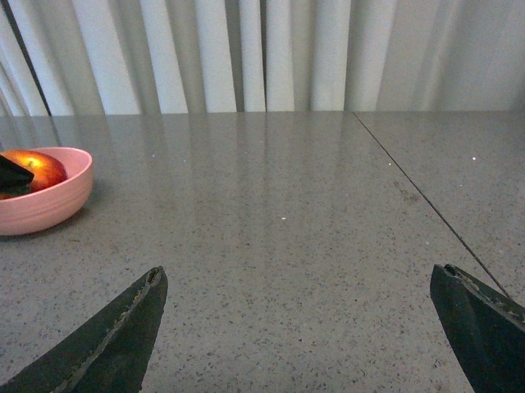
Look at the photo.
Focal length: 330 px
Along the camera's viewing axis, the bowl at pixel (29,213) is 0.30m out.
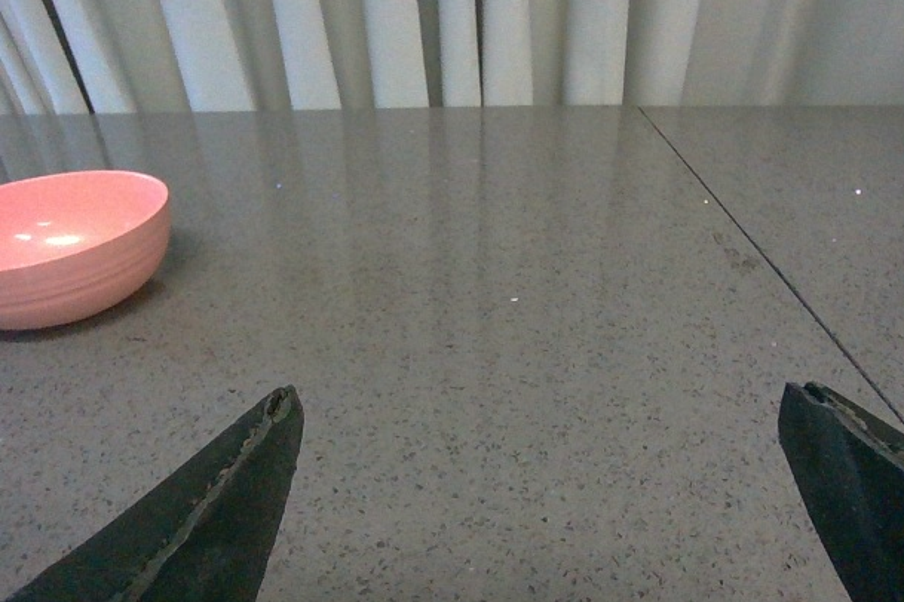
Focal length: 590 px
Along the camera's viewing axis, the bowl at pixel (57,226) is 0.39m out.
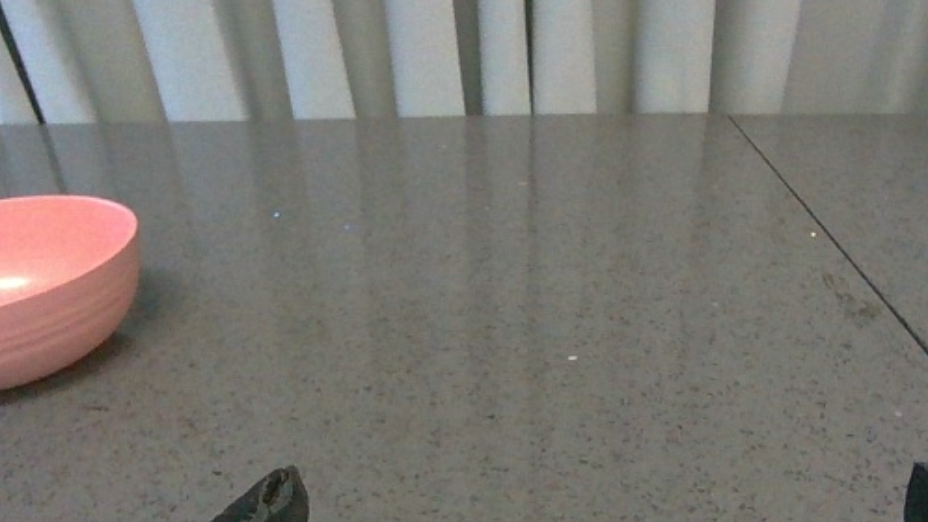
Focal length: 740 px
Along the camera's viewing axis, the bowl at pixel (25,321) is 0.30m out.
